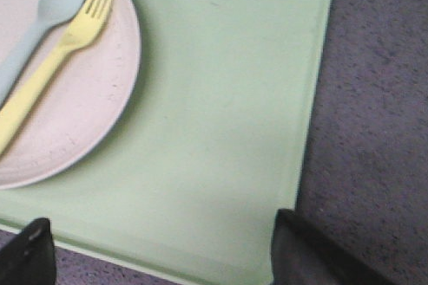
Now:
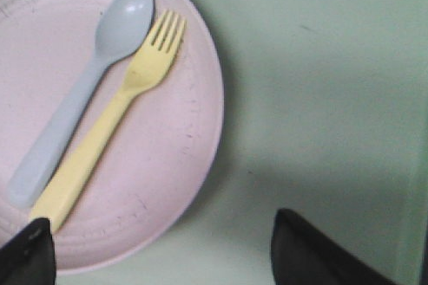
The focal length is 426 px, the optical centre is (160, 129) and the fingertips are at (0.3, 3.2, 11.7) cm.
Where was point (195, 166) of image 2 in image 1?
[116, 106]
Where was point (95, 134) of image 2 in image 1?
[34, 82]
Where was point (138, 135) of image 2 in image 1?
[71, 85]
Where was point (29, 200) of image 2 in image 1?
out of view
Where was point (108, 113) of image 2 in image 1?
[45, 65]
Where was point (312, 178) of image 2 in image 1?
[214, 121]
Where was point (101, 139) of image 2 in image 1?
[38, 85]
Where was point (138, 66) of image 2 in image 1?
[73, 29]
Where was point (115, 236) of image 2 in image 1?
[44, 165]
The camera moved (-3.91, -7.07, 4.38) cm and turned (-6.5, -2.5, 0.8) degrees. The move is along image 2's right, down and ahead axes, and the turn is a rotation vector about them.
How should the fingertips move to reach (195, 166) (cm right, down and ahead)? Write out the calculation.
Match in image 1: (116, 106)
Lens distortion: small
With the camera's turn undone = (116, 106) rotated by (6.5, 2.5, -0.8) degrees = (134, 58)
Shift in y = 58 − 166 = -108 px
Pixels from centre = 58 − 129 = -71 px
Depth = (focal length × move down − pixels from centre × move ahead) / shift = (426 × (-7.07) − (-71) × 4.38) / (-108) = (-3011.82 − (-310.98)) / (-108) = -2700.84 / (-108) = 25.0 cm
Right of the camera = (x − centre x) × depth / focal length = (195 − 160) × 25.0 / 426 = 2.1 cm
Down from the camera = (y − centre y) × depth / focal length = (166 − 129) × 25.0 / 426 = 2.2 cm
From the fingertips = (right, down, depth) − fingertips = (2.1, 2.2, 25.0) − (0.3, 3.2, 11.7) = (1.8, -1.0, 13.3) cm
Between the fingers? no
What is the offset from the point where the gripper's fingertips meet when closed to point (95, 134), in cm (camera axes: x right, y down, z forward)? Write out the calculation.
Match in image 1: (34, 82)
Lens distortion: small
With the camera's turn undone = (34, 82) rotated by (6.5, 2.5, -0.8) degrees = (51, 35)
Shift in y = 35 − 134 = -99 px
Pixels from centre = 35 − 129 = -94 px
Depth = (focal length × move down − pixels from centre × move ahead) / shift = (426 × (-7.07) − (-94) × 4.38) / (-99) = (-3011.82 − (-411.72)) / (-99) = -2600.1 / (-99) = 26.3 cm
Right of the camera = (x − centre x) × depth / focal length = (95 − 160) × 26.3 / 426 = -4.0 cm
Down from the camera = (y − centre y) × depth / focal length = (134 − 129) × 26.3 / 426 = 0.3 cm
From the fingertips = (right, down, depth) − fingertips = (-4.0, 0.3, 26.3) − (0.3, 3.2, 11.7) = (-4.3, -2.9, 14.6) cm
Between the fingers? no
